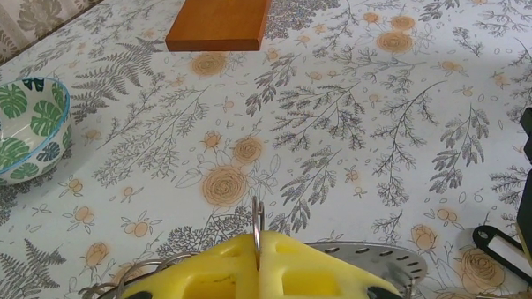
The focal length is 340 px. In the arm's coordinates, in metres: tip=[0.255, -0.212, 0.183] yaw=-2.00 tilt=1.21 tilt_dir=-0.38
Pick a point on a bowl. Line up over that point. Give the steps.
Bowl: pixel (18, 123)
Where the gripper would land: below the image
Gap right in the image ≈ -0.272 m
Gap up in the image ≈ 0.210 m
Image right, in the arm's axes = (cos(yaw), sin(yaw)) = (cos(-2.00), sin(-2.00)) = (-0.416, -0.909)
Image up, in the arm's axes = (-sin(yaw), cos(yaw)) = (0.909, -0.416)
Move = gap right × image right + gap up × image up = -0.272 × (-0.416, -0.909) + 0.210 × (0.909, -0.416) = (0.304, 0.160) m
New position = tip + move = (0.255, -0.212) + (0.304, 0.160) = (0.559, -0.052) m
Length of the move = √(0.304² + 0.160²) = 0.344 m
Lined up to begin with (within 0.02 m)? 0.344 ≥ 0.02, so no
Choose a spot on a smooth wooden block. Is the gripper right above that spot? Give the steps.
Smooth wooden block: pixel (213, 22)
Where the gripper would land: below the image
Gap right in the image ≈ -0.073 m
Gap up in the image ≈ 0.362 m
Image right, in the arm's axes = (cos(yaw), sin(yaw)) = (cos(-2.00), sin(-2.00)) = (-0.416, -0.909)
Image up, in the arm's axes = (-sin(yaw), cos(yaw)) = (0.909, -0.416)
Move = gap right × image right + gap up × image up = -0.073 × (-0.416, -0.909) + 0.362 × (0.909, -0.416) = (0.359, -0.084) m
New position = tip + move = (0.255, -0.212) + (0.359, -0.084) = (0.614, -0.296) m
Length of the move = √(0.359² + (-0.084)²) = 0.369 m
Lined up (within 0.02 m)? 0.369 ≥ 0.02, so no
